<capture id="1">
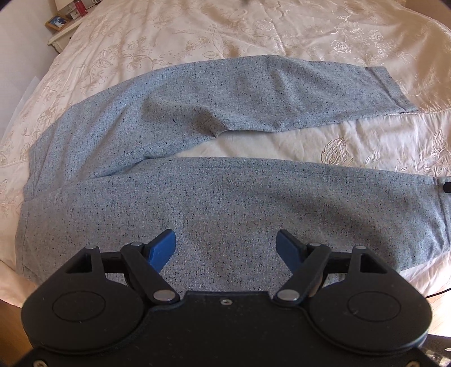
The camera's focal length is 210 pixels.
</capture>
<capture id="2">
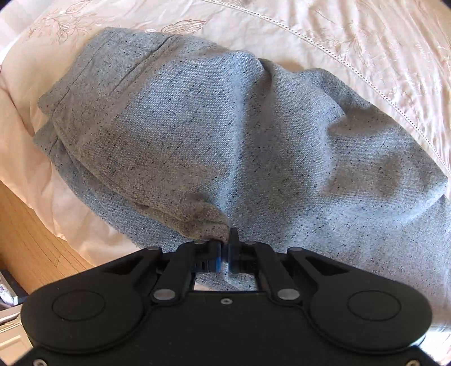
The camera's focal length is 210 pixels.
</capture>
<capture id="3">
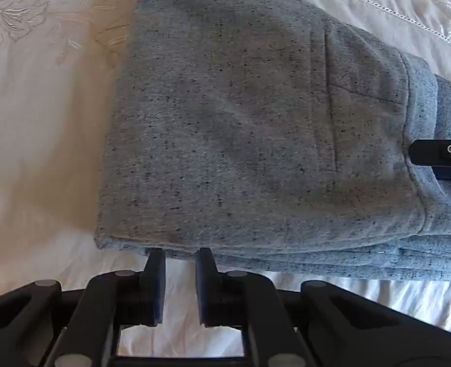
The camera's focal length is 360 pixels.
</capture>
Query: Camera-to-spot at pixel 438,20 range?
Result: Around 340 millimetres
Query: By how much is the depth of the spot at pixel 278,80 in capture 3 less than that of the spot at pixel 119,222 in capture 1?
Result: 50 millimetres
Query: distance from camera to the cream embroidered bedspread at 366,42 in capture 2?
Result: Around 304 millimetres
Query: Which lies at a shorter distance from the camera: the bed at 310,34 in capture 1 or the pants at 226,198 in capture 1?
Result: The pants
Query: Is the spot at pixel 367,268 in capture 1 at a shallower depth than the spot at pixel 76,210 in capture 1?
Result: Yes
